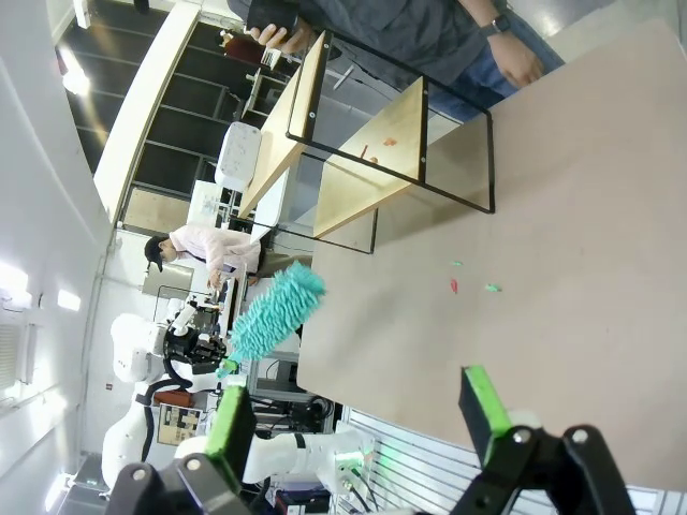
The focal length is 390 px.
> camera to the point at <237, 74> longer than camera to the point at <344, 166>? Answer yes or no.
yes
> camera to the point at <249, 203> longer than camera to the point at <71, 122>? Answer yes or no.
no
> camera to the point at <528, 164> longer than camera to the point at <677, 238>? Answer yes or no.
yes
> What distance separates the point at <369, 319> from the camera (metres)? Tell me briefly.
0.899 metres.
